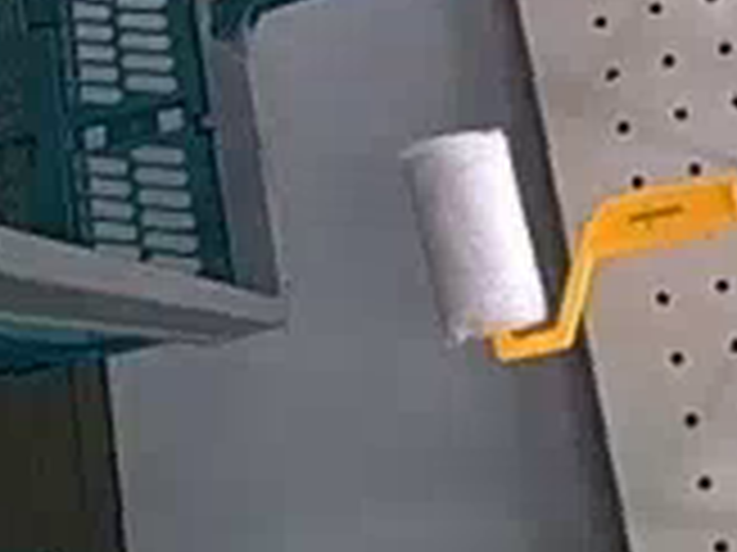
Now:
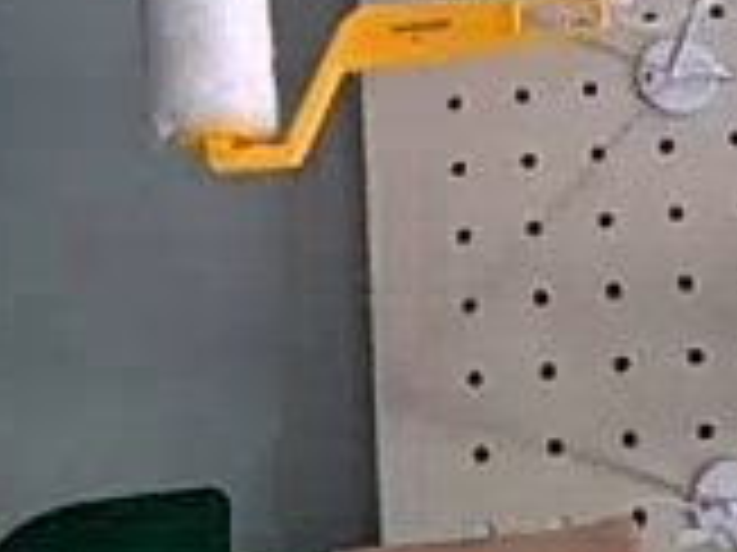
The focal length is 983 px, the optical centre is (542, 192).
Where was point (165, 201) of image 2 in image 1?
[392, 341]
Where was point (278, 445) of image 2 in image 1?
[528, 547]
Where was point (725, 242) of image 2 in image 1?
out of view
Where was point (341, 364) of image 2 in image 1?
[572, 471]
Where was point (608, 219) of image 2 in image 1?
out of view
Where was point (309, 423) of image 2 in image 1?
[552, 525]
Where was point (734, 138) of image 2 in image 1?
out of view
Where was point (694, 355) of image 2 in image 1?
out of view
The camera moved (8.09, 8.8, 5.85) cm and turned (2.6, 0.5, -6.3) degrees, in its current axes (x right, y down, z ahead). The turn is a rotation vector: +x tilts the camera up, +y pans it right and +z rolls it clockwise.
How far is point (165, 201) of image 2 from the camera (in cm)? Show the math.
Same point in image 1: (392, 341)
Lens distortion: small
Corrected for the turn = (392, 341) rotated by (-2.6, -0.5, 6.3) degrees = (364, 369)
Disparity in x = 364 - 165 = 199 px
Pixels from centre = 364 - 542 = -178 px
Depth = (focal length · move right - pixels from centre · move ahead) / disparity = (983 · 8.09 - (-178) · 5.85) / 199 = (7952.47 - (-1041.3)) / 199 = 8993.77 / 199 = 45.2 cm
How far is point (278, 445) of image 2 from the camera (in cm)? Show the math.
Same point in image 1: (528, 547)
Lens distortion: small
Corrected for the turn = (528, 547) rotated by (-2.6, -0.5, 6.3) degrees = (477, 594)
Disparity in x = 477 - 278 = 199 px
Pixels from centre = 477 - 542 = -65 px
Depth = (focal length · move right - pixels from centre · move ahead) / disparity = (983 · 8.09 - (-65) · 5.85) / 199 = (7952.47 - (-380.25)) / 199 = 8332.72 / 199 = 41.9 cm
